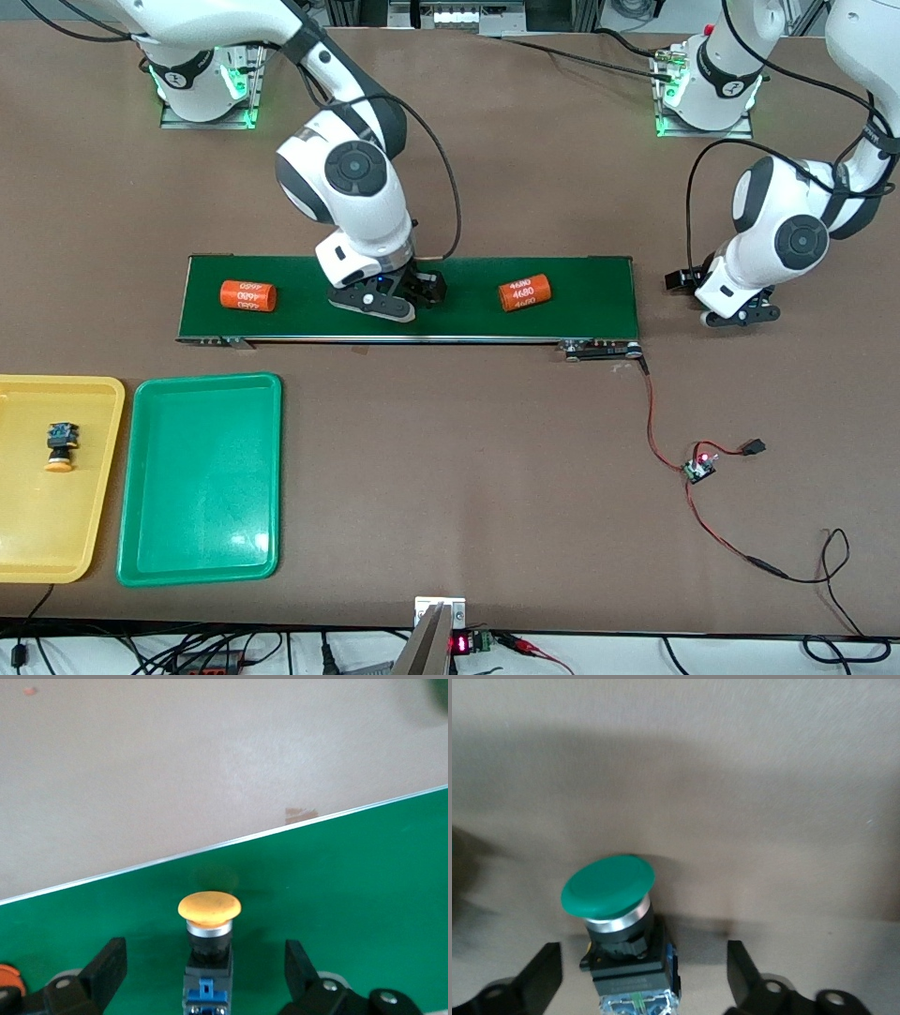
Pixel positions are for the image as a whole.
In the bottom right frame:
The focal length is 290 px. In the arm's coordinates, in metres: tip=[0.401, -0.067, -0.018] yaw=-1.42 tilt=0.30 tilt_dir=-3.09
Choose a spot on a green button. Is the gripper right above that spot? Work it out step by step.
Green button: pixel (607, 885)
Where the gripper would land: (645, 948)
Error right in the picture ≈ -0.009 m
Error up in the picture ≈ 0.059 m
Picture right, in the arm's axes = (cos(yaw), sin(yaw)) = (cos(-1.42), sin(-1.42)) = (0.150, -0.989)
Picture up, in the arm's axes = (-sin(yaw), cos(yaw)) = (0.989, 0.150)
Move = error right × picture right + error up × picture up = -0.009 × (0.150, -0.989) + 0.059 × (0.989, 0.150) = (0.057, 0.018) m
New position = tip + move = (0.401, -0.067) + (0.057, 0.018) = (0.458, -0.049) m
Distance to move = √(0.057² + 0.018²) = 0.060 m
Lined up (within 0.02 m)? 0.060 ≥ 0.02, so no
